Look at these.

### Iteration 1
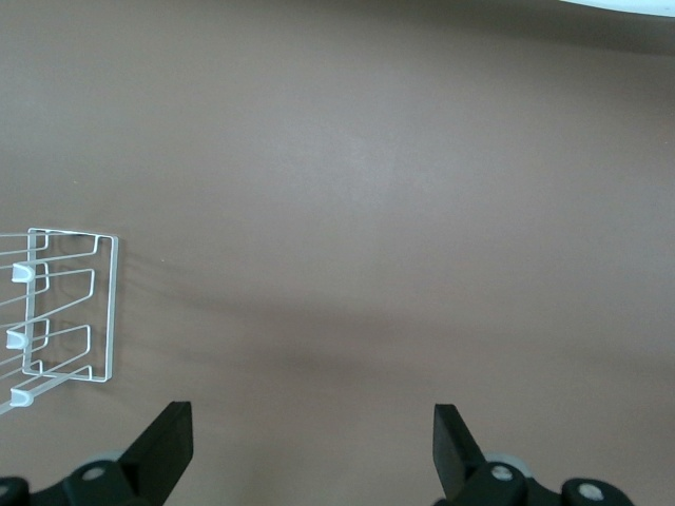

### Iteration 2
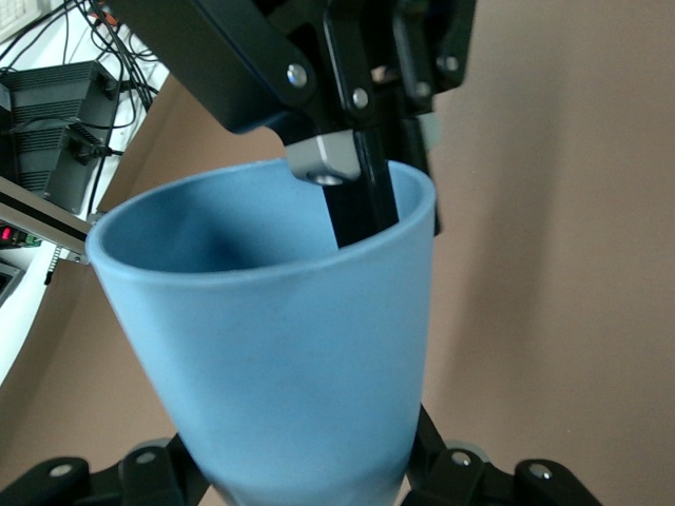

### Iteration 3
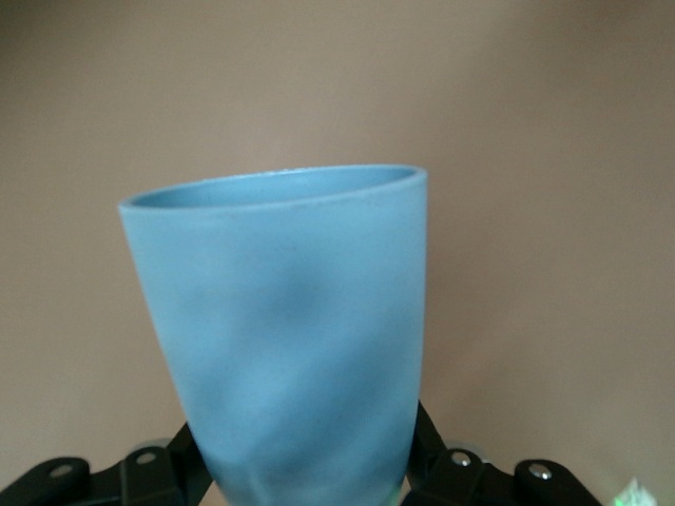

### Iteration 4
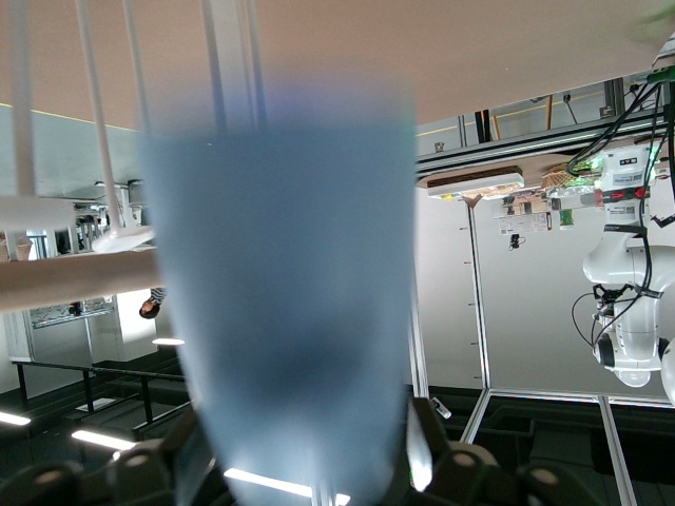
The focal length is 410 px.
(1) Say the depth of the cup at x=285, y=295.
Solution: 107 millimeters
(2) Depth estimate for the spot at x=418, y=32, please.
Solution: 343 millimeters
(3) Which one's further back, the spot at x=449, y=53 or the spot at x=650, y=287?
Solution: the spot at x=650, y=287
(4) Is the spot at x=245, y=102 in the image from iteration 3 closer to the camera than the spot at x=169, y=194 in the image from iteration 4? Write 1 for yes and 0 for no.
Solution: 0
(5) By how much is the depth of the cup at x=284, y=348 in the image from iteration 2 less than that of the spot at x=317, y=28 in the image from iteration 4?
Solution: 235 millimeters
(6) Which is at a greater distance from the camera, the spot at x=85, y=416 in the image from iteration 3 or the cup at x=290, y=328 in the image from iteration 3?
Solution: the spot at x=85, y=416 in the image from iteration 3
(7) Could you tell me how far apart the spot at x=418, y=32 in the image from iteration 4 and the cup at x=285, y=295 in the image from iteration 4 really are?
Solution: 319 millimeters
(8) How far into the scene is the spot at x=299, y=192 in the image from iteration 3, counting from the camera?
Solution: 138 millimeters
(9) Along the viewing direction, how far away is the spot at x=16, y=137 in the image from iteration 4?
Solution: 215 millimeters
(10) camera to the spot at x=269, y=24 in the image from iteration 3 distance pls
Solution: 414 millimeters
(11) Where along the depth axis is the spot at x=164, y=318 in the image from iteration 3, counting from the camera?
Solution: 94 millimeters
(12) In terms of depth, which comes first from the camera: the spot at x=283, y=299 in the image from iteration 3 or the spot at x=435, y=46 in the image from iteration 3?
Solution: the spot at x=283, y=299 in the image from iteration 3
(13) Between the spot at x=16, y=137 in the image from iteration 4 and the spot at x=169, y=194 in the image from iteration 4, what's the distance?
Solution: 176 millimeters
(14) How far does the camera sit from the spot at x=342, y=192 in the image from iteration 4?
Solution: 107 millimeters
